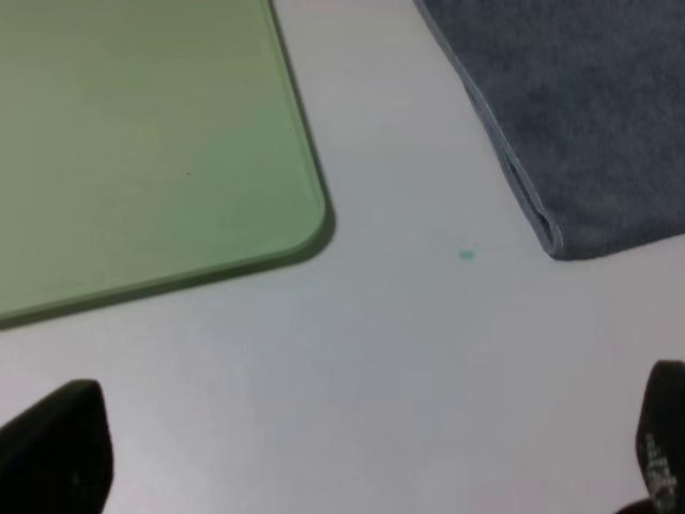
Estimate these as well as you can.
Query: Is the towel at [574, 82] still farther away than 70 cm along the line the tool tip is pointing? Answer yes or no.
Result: no
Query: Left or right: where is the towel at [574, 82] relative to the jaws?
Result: right
